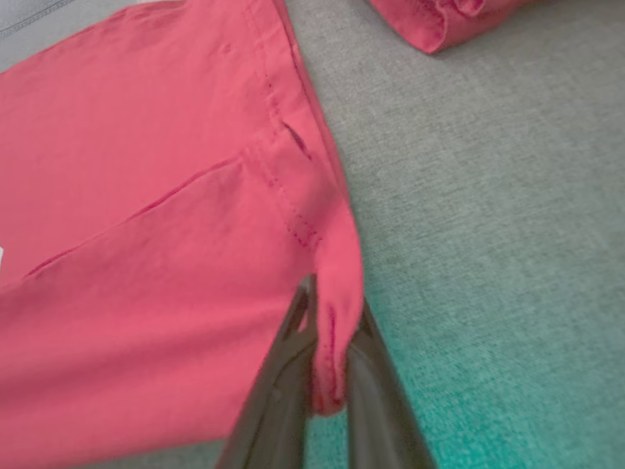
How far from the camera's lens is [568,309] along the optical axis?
10.0 cm

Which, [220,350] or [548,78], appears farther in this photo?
[548,78]

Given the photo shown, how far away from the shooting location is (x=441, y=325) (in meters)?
0.105

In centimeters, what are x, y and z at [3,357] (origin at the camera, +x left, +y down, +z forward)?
(10.9, 4.3, 12.4)

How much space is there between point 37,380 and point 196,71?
0.472 feet

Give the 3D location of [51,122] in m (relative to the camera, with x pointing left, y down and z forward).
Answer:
(0.132, -0.057, 0.187)

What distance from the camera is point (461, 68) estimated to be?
0.470ft

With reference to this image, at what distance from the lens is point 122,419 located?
4.25 inches

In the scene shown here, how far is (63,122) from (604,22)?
24.6cm

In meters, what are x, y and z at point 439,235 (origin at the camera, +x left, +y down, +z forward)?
(-0.041, 0.000, 0.116)

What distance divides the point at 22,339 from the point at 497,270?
0.533ft

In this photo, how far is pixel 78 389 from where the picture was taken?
0.378 ft

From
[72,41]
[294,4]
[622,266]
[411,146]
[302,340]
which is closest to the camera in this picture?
[302,340]

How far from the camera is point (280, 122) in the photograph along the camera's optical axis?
0.141 m

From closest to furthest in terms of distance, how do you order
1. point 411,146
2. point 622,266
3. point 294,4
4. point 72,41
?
1. point 622,266
2. point 411,146
3. point 294,4
4. point 72,41

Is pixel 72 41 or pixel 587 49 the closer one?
pixel 587 49

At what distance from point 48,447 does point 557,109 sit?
0.673 ft

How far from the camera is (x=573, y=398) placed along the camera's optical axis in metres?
0.091

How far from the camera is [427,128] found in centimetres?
13.4

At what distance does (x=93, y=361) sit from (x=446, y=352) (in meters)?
0.111

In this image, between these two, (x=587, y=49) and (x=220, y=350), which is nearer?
(x=220, y=350)

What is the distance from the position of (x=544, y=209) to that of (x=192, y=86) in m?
0.155

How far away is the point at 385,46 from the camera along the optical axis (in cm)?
15.8
